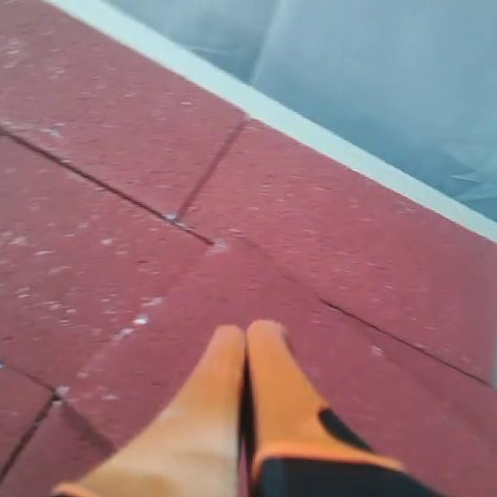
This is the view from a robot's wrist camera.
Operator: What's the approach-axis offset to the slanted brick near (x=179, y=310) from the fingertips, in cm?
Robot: 12.1 cm
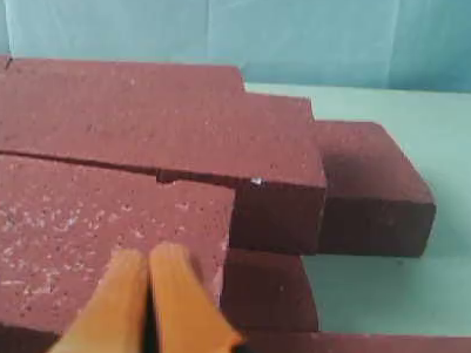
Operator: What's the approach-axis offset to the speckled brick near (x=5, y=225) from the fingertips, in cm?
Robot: 15.0 cm
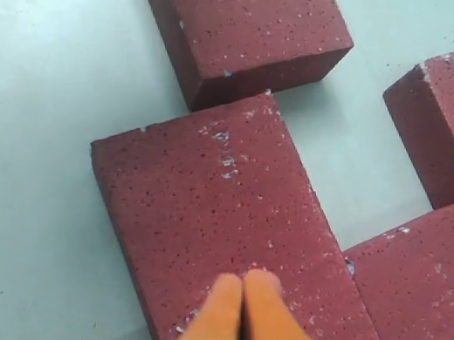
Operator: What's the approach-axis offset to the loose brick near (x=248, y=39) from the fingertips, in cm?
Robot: 19.8 cm
